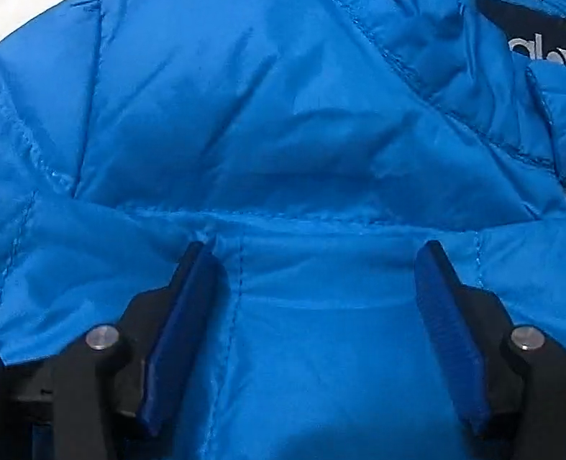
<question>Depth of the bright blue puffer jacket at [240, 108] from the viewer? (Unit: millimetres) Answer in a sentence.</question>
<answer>From where the picture was taken, the bright blue puffer jacket at [240, 108] is about 109 millimetres away.</answer>
